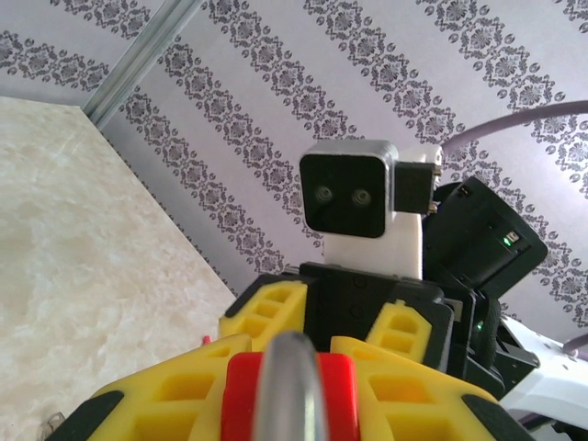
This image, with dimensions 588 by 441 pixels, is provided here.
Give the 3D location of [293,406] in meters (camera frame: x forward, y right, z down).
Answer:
(0.050, 0.001, 0.026)

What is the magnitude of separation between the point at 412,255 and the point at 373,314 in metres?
0.034

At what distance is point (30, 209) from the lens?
0.469m

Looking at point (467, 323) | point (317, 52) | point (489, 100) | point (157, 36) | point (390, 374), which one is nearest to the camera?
point (390, 374)

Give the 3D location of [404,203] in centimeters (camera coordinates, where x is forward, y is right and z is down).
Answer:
(16.4, 5.3, -0.9)

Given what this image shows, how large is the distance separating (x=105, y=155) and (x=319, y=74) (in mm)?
426

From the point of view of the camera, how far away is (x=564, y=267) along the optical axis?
607 millimetres

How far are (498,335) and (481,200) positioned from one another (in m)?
0.138

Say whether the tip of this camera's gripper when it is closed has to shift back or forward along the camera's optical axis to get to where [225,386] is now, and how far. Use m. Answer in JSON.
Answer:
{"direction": "back", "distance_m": 0.034}

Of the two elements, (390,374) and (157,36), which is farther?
(157,36)

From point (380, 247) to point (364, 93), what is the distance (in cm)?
52.2

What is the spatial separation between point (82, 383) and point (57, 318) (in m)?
0.079

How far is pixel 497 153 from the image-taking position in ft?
1.966

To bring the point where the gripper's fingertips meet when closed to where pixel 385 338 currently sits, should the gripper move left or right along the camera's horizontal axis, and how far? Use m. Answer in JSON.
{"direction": "right", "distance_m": 0.035}

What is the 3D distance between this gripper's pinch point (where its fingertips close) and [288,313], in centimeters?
5.6

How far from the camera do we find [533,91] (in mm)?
569

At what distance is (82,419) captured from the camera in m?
0.056

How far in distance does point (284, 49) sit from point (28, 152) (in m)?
0.452

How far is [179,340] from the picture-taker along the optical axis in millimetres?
519

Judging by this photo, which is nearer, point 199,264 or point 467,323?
point 467,323

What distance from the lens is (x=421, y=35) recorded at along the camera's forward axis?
0.594 metres

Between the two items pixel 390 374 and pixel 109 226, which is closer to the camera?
pixel 390 374

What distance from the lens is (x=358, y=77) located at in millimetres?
631

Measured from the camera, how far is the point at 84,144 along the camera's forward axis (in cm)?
65.2

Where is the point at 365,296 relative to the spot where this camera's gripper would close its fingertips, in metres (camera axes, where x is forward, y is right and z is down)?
(0.081, 0.037, 0.001)

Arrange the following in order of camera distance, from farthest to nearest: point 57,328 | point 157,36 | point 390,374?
point 157,36 > point 57,328 > point 390,374

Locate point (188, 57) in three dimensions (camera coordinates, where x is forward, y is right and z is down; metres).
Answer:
(0.701, -0.193, -0.324)
